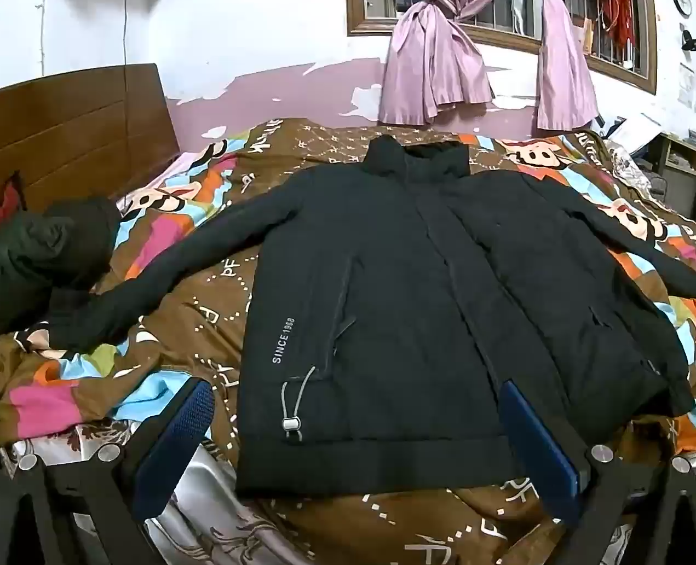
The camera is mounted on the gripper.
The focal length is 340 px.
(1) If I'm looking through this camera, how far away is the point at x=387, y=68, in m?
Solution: 1.184 metres or so.
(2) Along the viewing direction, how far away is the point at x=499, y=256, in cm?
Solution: Estimated at 38.6 centimetres.
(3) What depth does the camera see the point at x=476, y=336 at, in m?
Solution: Around 0.279 metres.
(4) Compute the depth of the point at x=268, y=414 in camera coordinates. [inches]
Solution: It's roughly 8.1 inches from the lens.
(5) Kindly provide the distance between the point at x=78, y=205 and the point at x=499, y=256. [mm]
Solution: Just about 781 millimetres.
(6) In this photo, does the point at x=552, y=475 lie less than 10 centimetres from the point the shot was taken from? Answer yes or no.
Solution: Yes
